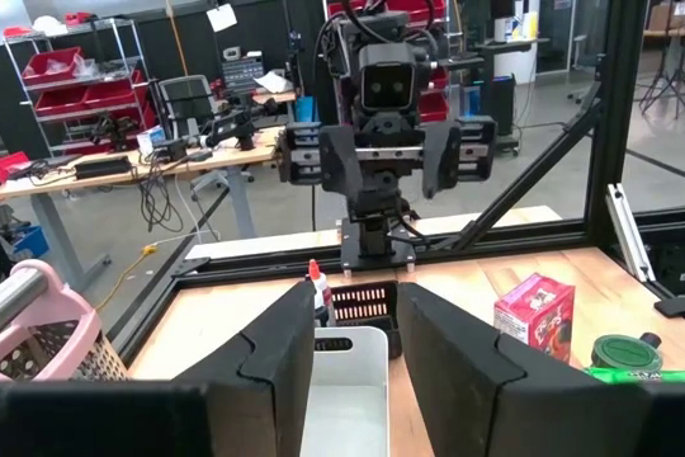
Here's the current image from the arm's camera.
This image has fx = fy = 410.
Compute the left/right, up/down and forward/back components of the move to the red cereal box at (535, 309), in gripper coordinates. 18.9 centimetres right, 14.1 centimetres down and 23.6 centimetres forward
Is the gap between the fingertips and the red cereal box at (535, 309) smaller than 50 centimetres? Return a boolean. True
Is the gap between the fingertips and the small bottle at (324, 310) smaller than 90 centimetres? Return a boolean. True
